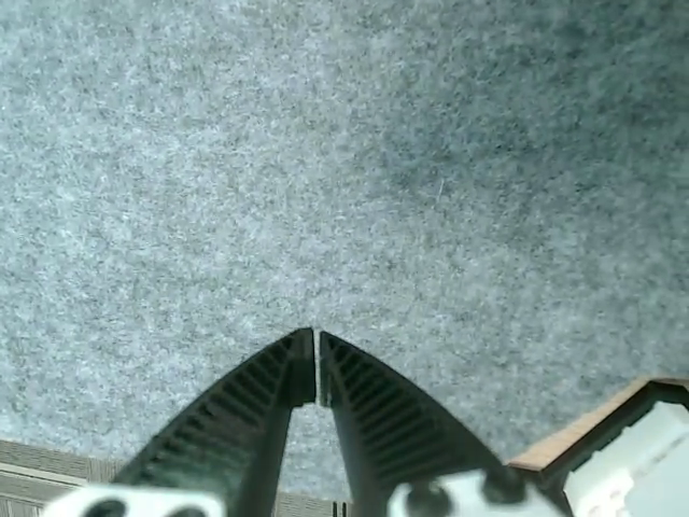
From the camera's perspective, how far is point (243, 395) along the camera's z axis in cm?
10.4

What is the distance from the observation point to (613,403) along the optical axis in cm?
18.9

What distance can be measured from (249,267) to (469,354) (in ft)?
0.31

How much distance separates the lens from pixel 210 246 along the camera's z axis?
0.625 feet

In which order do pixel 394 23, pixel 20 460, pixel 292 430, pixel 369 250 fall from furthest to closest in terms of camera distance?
1. pixel 20 460
2. pixel 292 430
3. pixel 369 250
4. pixel 394 23

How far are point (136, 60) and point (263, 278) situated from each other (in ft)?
0.29

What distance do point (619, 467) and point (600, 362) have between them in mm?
44

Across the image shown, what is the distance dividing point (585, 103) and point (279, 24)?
103mm

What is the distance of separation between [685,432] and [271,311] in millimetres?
162

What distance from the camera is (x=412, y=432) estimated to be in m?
0.09

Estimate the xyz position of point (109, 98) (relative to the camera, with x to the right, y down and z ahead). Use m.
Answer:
(-0.084, -0.058, 0.176)

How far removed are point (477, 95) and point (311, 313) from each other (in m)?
0.10

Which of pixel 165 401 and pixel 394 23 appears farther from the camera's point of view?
pixel 165 401

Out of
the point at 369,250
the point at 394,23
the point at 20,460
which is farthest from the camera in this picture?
the point at 20,460

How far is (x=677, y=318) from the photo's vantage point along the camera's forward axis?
0.17 m

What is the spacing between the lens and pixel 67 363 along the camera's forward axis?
0.22 m

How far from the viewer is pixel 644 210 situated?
6.54 inches

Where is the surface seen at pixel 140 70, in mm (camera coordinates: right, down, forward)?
(-71, -66, 171)

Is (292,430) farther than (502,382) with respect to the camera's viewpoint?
Yes

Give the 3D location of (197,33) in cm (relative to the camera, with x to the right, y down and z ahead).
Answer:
(-4.9, -7.6, 16.5)

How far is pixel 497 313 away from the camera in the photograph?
18.6 centimetres

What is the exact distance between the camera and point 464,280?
7.20 inches

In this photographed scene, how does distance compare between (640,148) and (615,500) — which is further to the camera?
(615,500)
